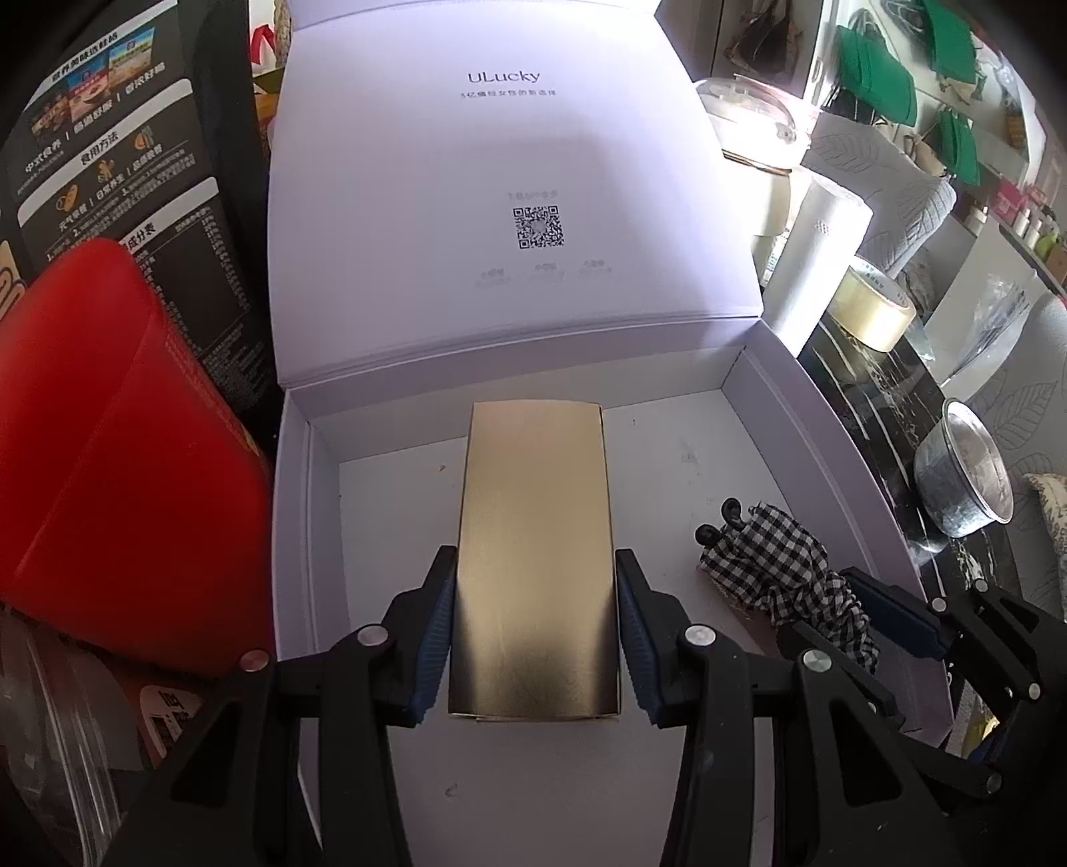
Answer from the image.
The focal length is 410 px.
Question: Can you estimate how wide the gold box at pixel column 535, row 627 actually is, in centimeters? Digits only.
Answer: 4.3

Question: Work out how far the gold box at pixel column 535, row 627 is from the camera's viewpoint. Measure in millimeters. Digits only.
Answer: 100

